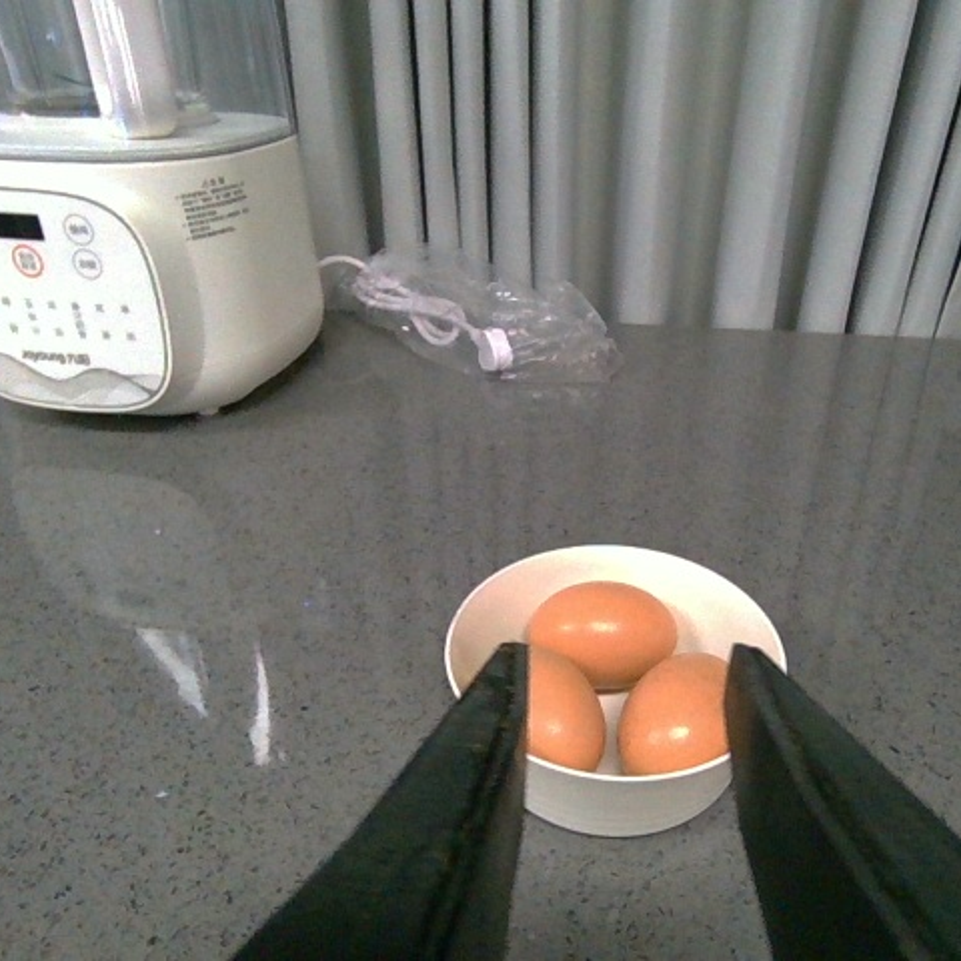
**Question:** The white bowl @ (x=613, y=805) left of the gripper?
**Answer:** No

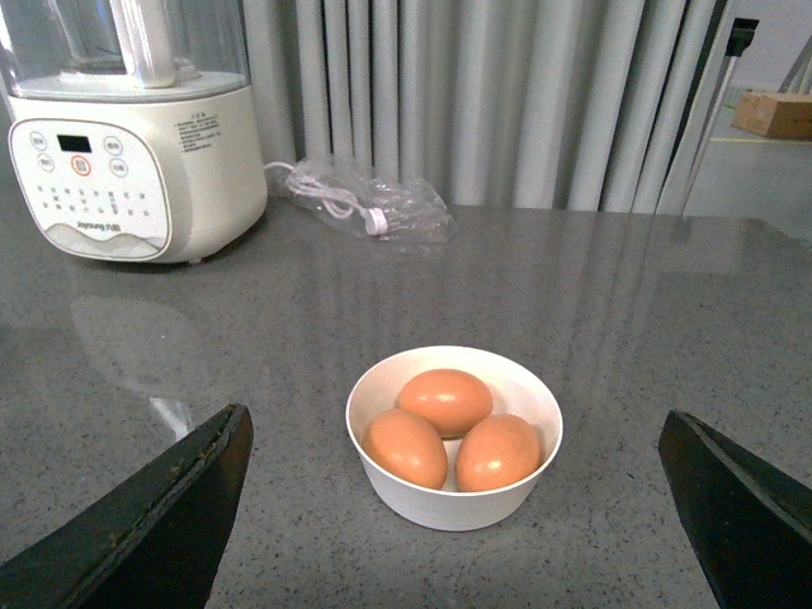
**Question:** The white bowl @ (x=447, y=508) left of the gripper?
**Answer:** No

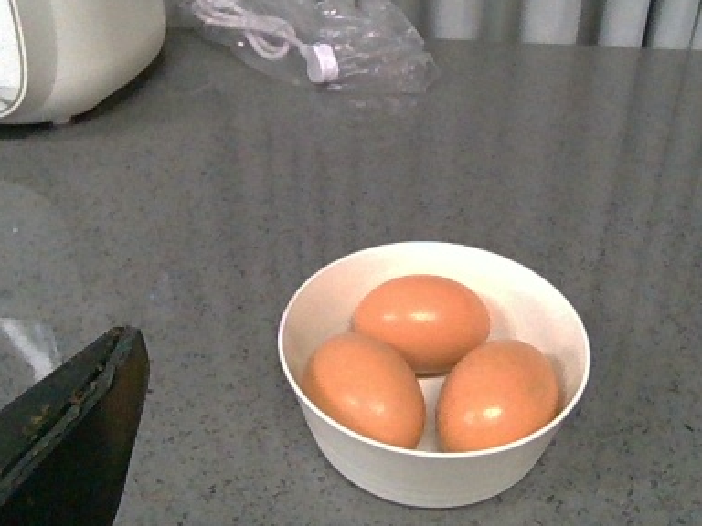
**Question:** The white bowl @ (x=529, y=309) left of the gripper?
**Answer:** No

